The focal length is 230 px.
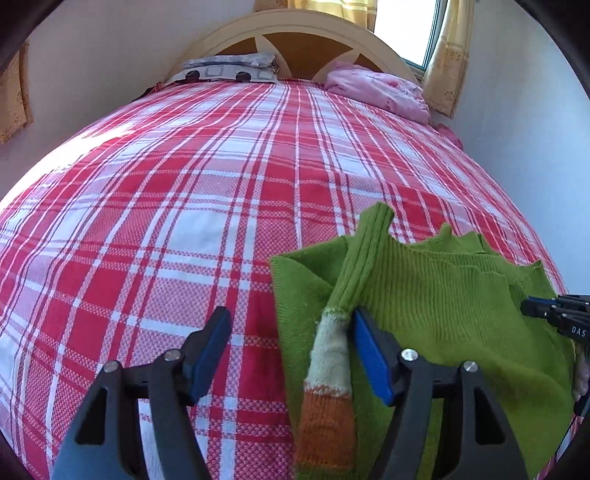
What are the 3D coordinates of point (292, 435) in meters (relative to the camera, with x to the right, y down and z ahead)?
(0.003, 0.095, 0.089)

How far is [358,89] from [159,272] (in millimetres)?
1174

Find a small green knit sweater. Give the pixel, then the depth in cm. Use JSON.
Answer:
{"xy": [454, 295], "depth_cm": 14.3}

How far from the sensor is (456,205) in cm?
27.4

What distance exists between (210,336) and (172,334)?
4.8cm

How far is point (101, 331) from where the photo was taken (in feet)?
0.336

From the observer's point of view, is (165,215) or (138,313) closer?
(138,313)

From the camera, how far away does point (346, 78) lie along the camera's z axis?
0.891 metres

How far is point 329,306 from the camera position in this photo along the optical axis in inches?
4.48

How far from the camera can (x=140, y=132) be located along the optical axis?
32.6 centimetres

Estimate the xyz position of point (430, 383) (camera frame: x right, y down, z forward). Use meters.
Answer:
(0.047, 0.043, 0.055)

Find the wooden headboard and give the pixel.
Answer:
[306,41]

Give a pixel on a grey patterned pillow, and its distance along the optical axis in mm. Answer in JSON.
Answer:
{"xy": [229, 68], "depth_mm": 864}

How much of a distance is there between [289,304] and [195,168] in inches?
7.44

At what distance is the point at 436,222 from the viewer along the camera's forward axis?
0.236 m

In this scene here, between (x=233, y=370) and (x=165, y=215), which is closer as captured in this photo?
(x=233, y=370)

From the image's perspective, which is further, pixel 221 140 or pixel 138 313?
pixel 221 140

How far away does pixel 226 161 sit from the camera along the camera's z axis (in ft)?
0.793

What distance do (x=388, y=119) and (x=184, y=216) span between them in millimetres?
837

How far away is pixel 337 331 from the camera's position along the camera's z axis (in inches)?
4.10
